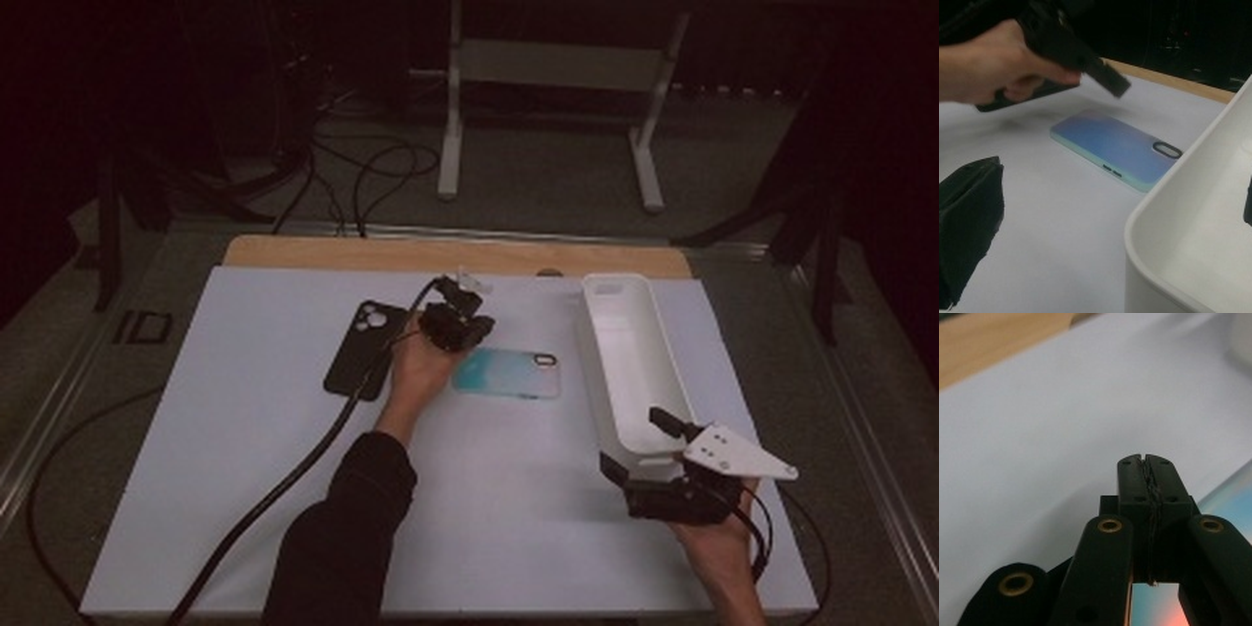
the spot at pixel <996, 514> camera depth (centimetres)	12.9
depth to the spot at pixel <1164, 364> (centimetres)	17.0
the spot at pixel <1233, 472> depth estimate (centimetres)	13.6
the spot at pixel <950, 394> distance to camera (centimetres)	16.2
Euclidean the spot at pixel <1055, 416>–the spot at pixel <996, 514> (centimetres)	5.8
